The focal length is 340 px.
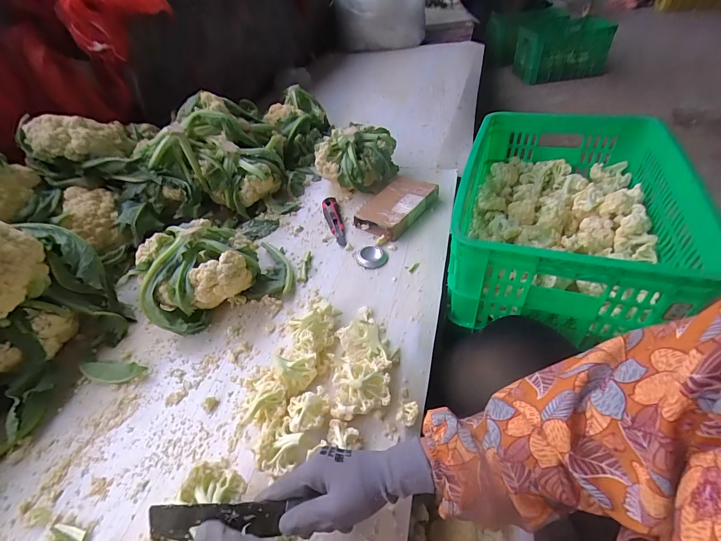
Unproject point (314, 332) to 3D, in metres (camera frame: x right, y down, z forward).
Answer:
(-0.075, 0.102, 0.561)

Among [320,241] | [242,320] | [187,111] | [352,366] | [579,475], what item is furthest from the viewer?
[187,111]

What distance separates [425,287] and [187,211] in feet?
1.94

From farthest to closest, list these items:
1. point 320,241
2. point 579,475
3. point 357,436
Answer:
1. point 320,241
2. point 357,436
3. point 579,475

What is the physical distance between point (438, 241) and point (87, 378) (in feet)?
2.33

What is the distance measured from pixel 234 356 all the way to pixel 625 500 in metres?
0.52

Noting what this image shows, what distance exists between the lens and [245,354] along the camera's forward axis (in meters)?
0.57

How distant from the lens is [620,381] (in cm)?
29.4

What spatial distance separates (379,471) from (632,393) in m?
0.24

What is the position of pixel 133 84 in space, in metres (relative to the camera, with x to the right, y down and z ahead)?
(-0.676, -0.556, 1.020)

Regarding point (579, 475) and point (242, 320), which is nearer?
point (579, 475)

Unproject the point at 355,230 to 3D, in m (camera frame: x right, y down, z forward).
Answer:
(-0.011, -0.093, 0.794)

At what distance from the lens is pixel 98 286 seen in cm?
62.4

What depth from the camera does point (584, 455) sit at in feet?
1.03

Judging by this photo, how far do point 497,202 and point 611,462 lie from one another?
23.91 inches

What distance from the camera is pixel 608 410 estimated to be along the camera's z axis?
29.7 centimetres

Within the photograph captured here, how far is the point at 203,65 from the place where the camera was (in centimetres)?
121.5

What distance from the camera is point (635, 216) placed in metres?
0.68

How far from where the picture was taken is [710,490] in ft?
0.69

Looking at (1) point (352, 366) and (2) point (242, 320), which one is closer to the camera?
(1) point (352, 366)

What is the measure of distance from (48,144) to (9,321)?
427 millimetres

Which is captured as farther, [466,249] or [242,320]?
[242,320]

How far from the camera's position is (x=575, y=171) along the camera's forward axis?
90.9 cm
